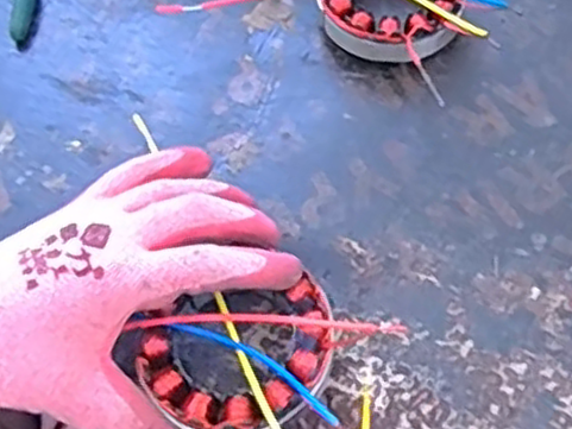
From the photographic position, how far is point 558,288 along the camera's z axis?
1.348ft

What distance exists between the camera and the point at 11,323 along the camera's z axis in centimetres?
34.2

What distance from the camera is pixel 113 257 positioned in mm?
355

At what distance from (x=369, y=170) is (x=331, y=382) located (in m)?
0.115

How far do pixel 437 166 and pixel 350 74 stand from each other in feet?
0.255

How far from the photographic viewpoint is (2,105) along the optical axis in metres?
0.485

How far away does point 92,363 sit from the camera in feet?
1.169

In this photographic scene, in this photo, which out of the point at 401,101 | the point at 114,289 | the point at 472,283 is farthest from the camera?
the point at 401,101

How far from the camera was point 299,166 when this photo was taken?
1.497 feet

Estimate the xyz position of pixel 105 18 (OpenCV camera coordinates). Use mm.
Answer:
(-112, -122, 509)

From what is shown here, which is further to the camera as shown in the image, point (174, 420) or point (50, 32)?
point (50, 32)

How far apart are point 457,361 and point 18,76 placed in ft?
0.981

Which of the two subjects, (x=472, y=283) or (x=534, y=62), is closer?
(x=472, y=283)

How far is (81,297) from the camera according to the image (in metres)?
0.348

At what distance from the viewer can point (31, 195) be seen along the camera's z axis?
45.7cm

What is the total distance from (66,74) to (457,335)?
0.882ft

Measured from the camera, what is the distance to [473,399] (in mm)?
391

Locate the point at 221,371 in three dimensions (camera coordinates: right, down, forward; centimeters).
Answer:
(-2.9, 7.2, 40.6)

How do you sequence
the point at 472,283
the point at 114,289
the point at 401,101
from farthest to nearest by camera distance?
the point at 401,101 > the point at 472,283 > the point at 114,289

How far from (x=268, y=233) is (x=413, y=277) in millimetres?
79

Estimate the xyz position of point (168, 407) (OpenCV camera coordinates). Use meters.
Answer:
(-0.050, 0.081, 0.373)

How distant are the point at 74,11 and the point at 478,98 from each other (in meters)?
0.255
